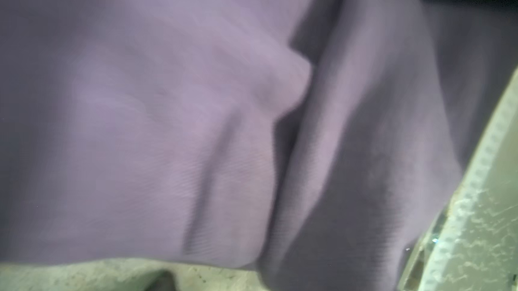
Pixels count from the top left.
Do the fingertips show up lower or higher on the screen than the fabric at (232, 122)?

Lower

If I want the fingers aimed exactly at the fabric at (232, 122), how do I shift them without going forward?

Left 1.3 cm, then up 6.5 cm

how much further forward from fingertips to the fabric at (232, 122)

1.2 cm

